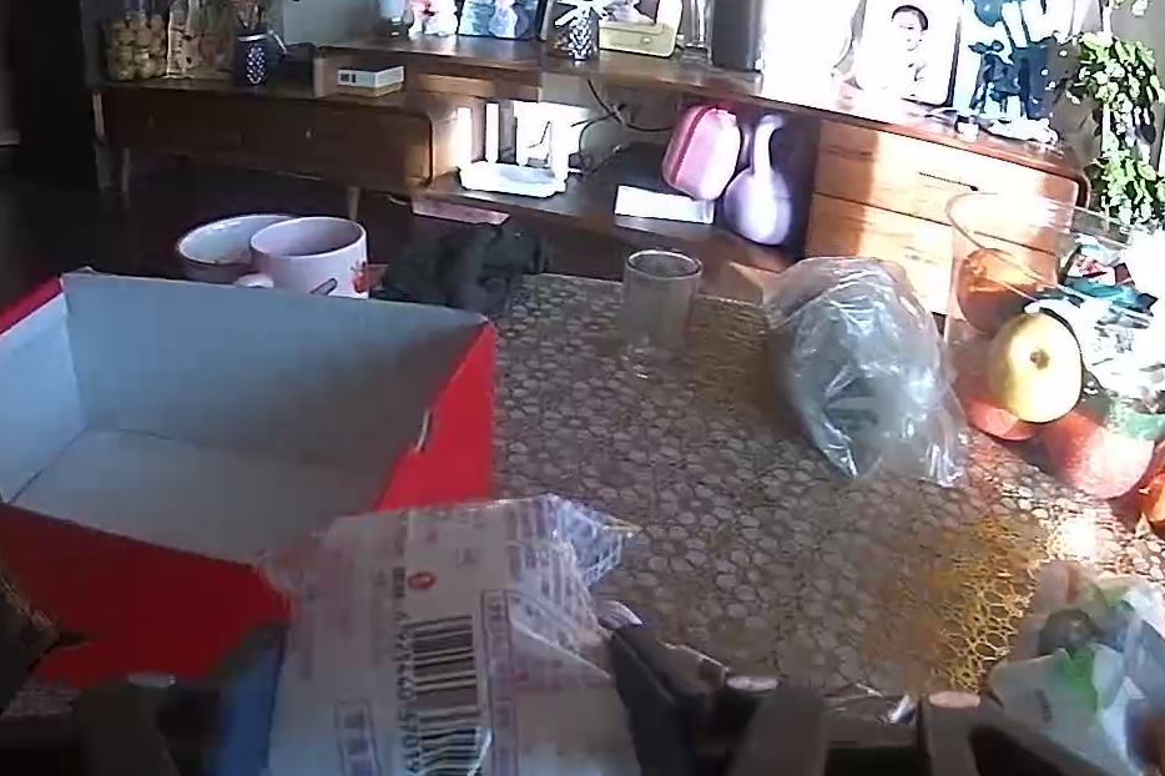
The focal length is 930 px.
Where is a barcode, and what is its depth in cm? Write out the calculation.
Position in the image: (445, 739)
Edges: (400, 704), (481, 699)
Size in pixels = √((481 - 400)² + (704 - 699)²) = 81 px
Physical size ≈ 1.1 cm
Distance = focal length · physical size / size in pixels = 930 · 1.1 / 81 = 12.6 cm
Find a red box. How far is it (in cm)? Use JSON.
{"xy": [140, 434], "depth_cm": 57.3}
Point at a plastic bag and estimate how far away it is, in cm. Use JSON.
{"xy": [861, 362], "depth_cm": 52.3}
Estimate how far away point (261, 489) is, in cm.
52.4
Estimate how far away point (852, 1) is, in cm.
169.0
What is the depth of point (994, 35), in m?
1.558
